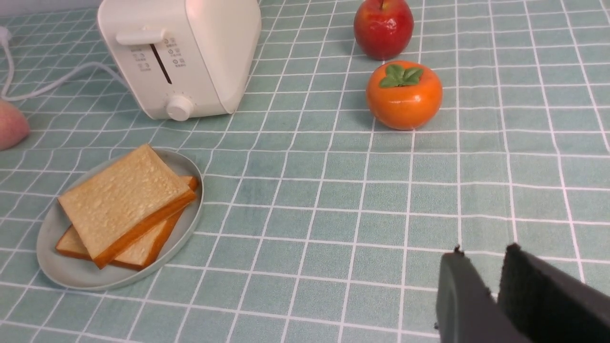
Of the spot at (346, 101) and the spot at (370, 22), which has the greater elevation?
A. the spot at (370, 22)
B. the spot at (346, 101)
A
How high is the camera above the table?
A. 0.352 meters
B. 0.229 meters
A
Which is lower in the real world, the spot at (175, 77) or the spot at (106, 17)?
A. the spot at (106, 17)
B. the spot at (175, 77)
B
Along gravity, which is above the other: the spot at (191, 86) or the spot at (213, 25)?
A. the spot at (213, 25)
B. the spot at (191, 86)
A
